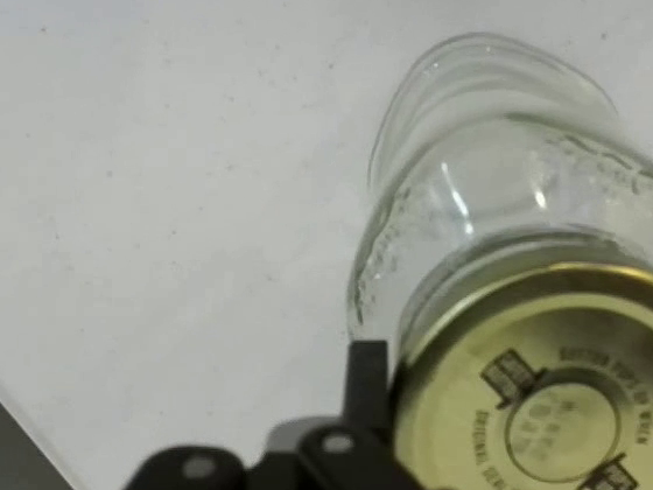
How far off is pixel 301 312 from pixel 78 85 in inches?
4.82

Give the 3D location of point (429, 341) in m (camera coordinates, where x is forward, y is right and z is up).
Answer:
(0.150, 0.018, -0.017)

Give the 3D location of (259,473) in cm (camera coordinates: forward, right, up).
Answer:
(12.2, -0.9, -3.3)

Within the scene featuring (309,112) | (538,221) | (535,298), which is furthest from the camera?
(309,112)

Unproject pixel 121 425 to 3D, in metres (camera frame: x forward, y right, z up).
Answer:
(0.396, -0.092, -0.082)

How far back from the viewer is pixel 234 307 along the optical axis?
0.364 meters

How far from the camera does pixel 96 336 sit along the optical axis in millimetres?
378

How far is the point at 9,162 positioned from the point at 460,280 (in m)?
0.244

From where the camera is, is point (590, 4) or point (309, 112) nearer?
point (590, 4)

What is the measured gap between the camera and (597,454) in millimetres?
153

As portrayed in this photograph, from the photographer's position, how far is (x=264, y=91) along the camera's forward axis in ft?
1.072

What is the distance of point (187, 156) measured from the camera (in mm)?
340

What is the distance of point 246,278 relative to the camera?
1.176 ft

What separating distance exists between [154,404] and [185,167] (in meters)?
0.114

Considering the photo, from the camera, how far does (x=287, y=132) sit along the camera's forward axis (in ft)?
1.088

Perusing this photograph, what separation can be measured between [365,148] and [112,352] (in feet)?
0.476

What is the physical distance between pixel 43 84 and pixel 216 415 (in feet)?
0.514

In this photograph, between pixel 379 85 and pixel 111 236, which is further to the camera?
pixel 111 236

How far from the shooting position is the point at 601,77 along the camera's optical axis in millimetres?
310

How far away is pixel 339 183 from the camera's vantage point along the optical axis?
33.7 centimetres

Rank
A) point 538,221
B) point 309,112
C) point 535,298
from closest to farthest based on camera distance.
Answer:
1. point 535,298
2. point 538,221
3. point 309,112

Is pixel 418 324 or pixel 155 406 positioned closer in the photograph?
pixel 418 324

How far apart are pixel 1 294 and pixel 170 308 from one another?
0.071m
